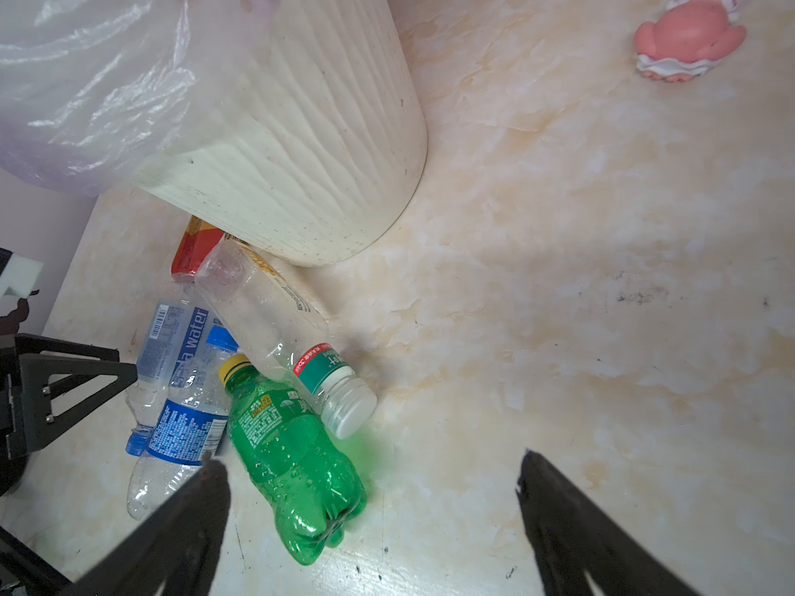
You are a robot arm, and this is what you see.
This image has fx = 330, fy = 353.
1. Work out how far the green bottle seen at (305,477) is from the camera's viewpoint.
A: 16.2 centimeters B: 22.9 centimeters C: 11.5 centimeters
B
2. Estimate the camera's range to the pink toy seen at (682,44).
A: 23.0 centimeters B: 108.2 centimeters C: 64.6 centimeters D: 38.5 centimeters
A
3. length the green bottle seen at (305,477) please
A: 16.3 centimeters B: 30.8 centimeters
A
